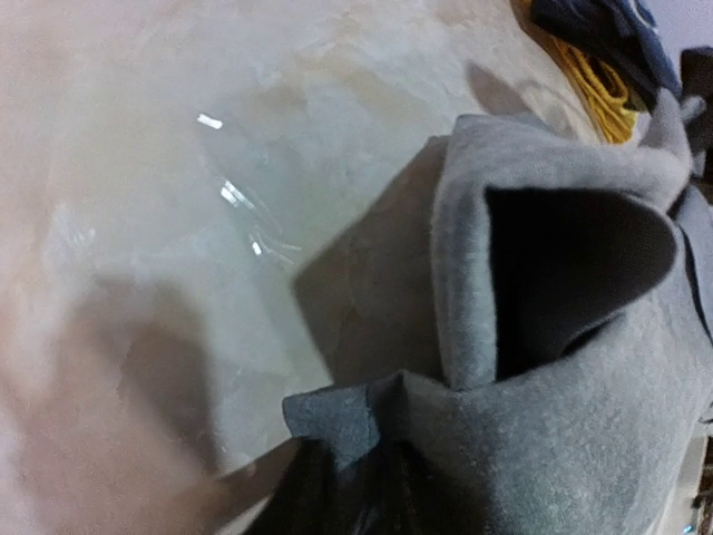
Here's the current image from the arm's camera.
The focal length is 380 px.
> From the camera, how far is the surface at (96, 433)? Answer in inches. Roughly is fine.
I'd estimate 3 inches.
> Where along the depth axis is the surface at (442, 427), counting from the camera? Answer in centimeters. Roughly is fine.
Approximately 8 centimeters.
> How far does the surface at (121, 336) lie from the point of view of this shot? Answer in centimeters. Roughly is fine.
Close to 8 centimeters.
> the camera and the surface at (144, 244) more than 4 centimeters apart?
yes
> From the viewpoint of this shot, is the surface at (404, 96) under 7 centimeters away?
no
